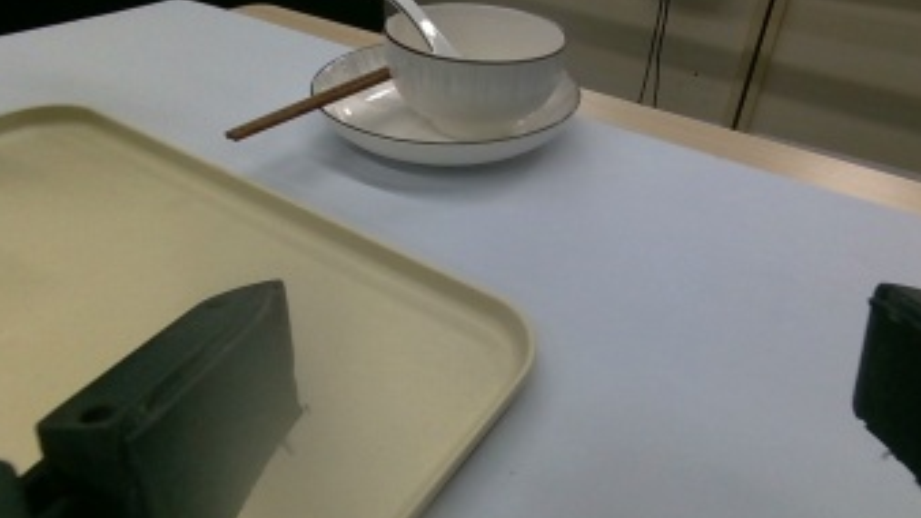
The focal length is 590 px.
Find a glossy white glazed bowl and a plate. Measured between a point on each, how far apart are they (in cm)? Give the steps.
Glossy white glazed bowl: at (475, 94), depth ≈ 34.0 cm
Plate: at (391, 143), depth ≈ 34.0 cm
Gap across the image ≈ 5.6 cm
Depth gap = 34.0 − 34.0 = 0.0 cm
Distance = √(gap across the image² + depth gap²) = √(5.6² + 0.0²) = 5.6 cm
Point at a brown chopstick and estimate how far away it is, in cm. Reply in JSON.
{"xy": [273, 121], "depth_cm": 34.8}
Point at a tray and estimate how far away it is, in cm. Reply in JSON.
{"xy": [102, 230], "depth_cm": 29.6}
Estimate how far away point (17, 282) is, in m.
0.264
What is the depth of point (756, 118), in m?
1.476
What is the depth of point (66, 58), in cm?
47.0
